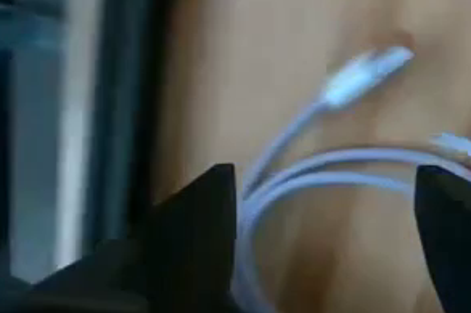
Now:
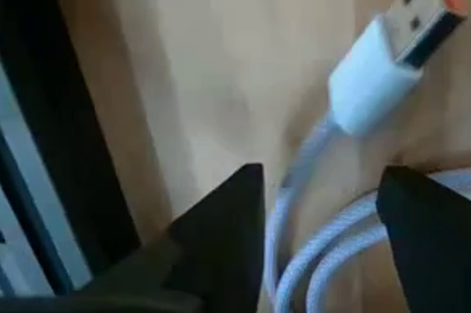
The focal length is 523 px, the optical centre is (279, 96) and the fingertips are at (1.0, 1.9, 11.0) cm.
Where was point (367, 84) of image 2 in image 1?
[353, 80]
